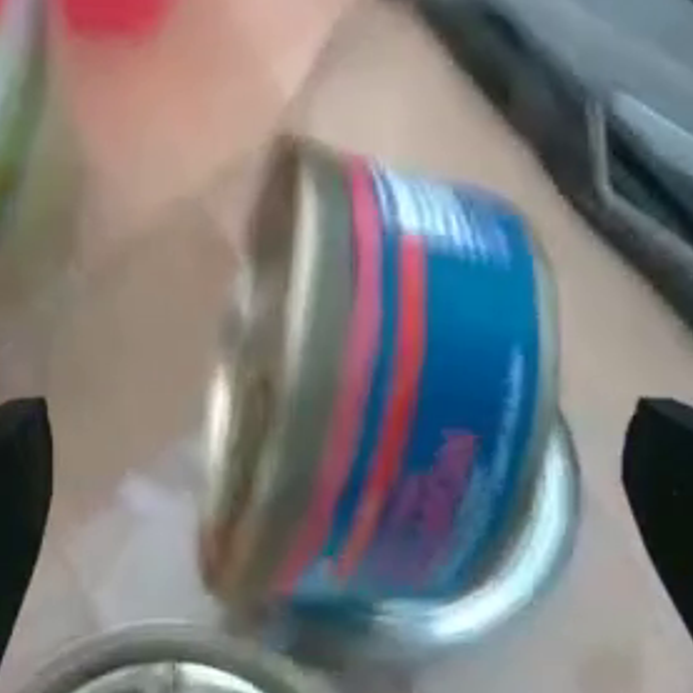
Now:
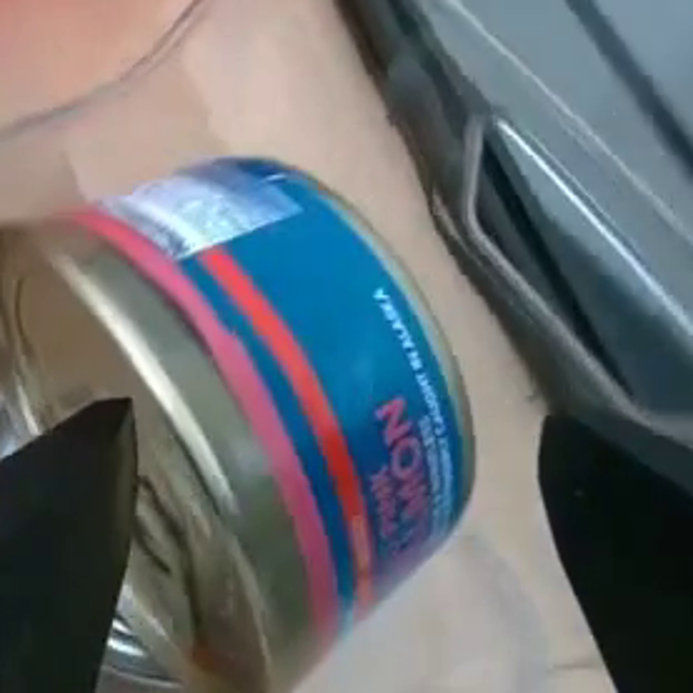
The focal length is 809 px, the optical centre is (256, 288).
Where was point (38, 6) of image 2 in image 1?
[145, 77]
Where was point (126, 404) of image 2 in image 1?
on the gripper
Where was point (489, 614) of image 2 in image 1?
out of view
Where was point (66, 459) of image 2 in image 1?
on the gripper
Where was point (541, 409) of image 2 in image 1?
out of view
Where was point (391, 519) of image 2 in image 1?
moved
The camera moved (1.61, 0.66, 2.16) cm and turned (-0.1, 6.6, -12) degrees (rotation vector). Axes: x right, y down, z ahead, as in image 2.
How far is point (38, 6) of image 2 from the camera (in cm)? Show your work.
In image 1: (145, 77)
Lens distortion: small
With the camera's turn undone = (145, 77) rotated by (0.1, -6.6, 12) degrees = (97, 43)
Disparity in x = 97 - 38 = 59 px
Pixels from centre = 97 - 256 = -159 px
Depth = (focal length · move right - pixels from centre · move ahead) / disparity = (809 · 1.61 - (-159) · 2.16) / 59 = (1302.49 - (-343.44)) / 59 = 1645.93 / 59 = 27.9 cm
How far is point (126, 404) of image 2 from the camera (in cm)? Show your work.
In image 1: it moves with the camera, so can't triangulate
Depth by eye ≈ 10.1 cm
